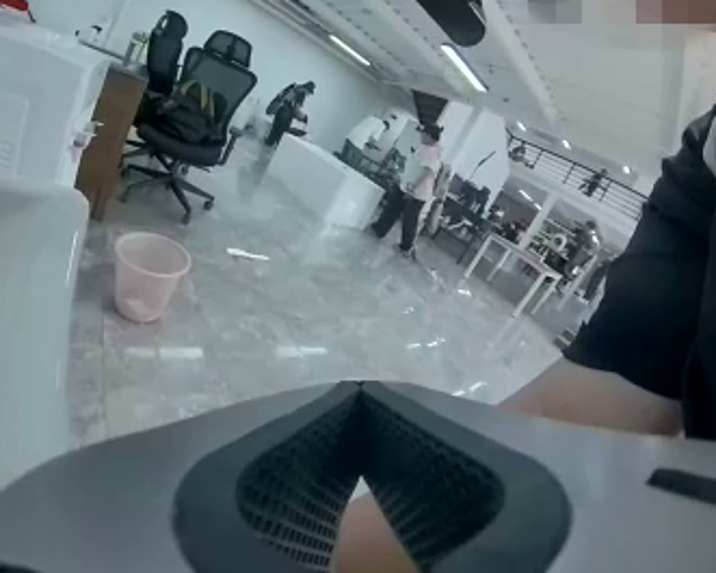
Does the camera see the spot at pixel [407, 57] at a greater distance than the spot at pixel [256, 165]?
yes
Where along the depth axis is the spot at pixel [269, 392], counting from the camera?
~1.20 metres
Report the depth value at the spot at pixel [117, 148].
~1.17 metres
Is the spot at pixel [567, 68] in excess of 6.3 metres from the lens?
no
